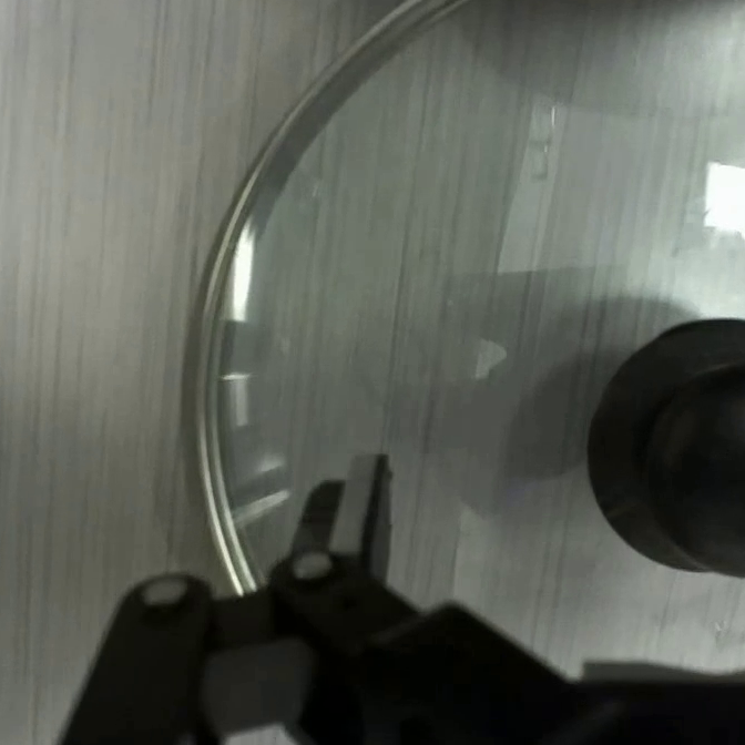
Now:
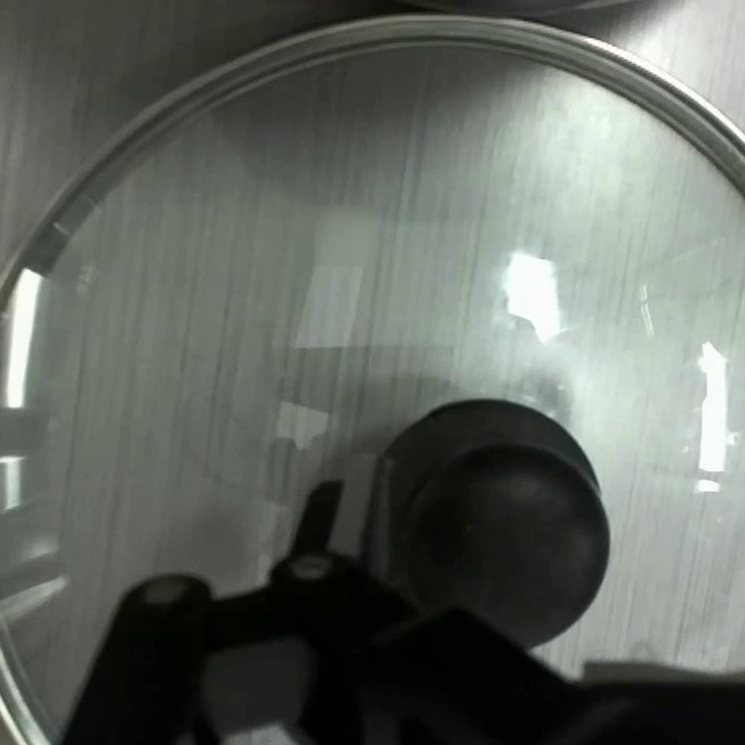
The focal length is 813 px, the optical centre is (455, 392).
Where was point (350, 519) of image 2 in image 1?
on the gripper
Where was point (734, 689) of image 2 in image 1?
on the gripper
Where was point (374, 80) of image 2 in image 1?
out of view
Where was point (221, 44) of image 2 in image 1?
out of view
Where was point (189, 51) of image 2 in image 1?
out of view
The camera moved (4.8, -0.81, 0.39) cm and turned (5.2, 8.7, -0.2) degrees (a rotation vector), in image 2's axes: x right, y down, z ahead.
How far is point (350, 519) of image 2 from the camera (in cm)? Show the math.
Match in image 1: it moves with the camera, so can't triangulate
Depth by eye ≈ 13.2 cm
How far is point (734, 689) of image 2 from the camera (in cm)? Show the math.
Match in image 1: it moves with the camera, so can't triangulate
Depth by eye ≈ 9.6 cm
